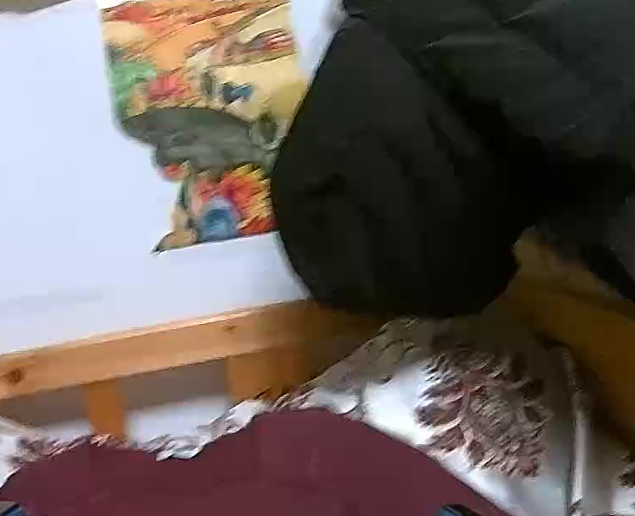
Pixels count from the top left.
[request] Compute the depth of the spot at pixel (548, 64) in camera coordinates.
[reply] 17.9 in
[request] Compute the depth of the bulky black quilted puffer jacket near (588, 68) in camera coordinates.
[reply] 16.6 in
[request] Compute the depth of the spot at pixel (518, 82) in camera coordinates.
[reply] 18.4 in
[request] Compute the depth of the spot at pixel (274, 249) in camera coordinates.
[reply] 34.4 in
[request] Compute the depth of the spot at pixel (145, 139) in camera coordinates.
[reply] 32.1 in
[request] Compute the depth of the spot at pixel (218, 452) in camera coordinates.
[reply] 27.6 in
